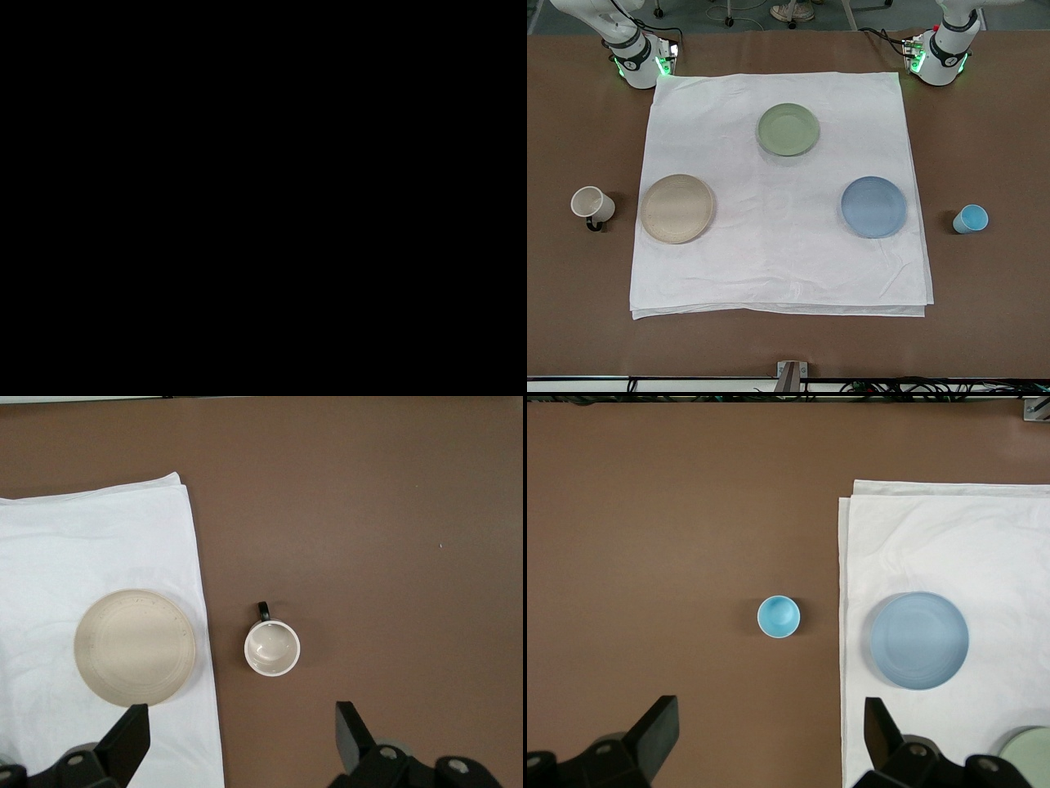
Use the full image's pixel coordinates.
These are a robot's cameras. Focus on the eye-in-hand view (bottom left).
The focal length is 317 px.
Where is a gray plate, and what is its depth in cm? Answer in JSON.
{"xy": [135, 647], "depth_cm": 60.3}
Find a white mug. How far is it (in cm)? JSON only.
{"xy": [272, 648], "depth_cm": 61.4}
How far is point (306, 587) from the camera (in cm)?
62.1
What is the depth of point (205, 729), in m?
0.617
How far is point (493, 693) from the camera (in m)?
0.637
